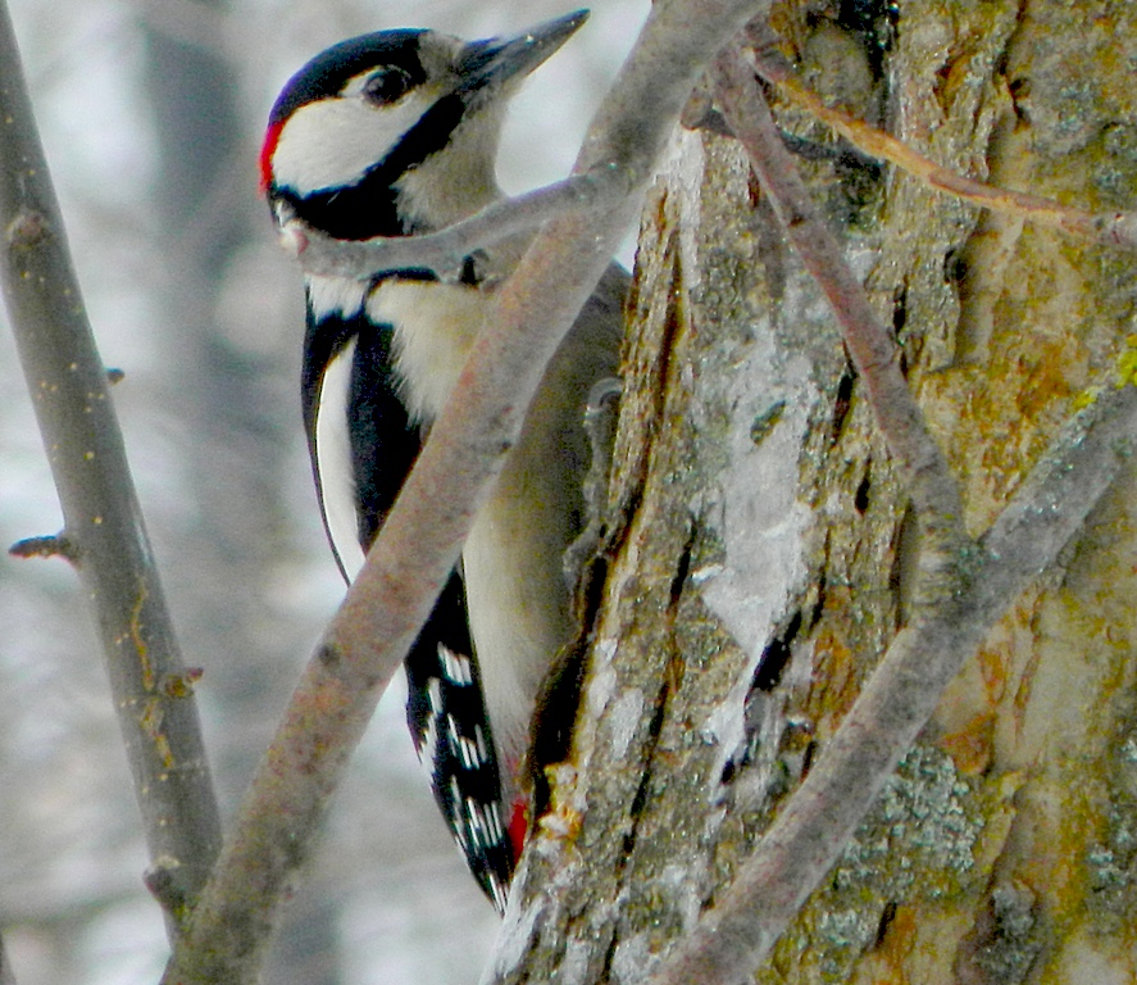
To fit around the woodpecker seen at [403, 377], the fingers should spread 53 mm.
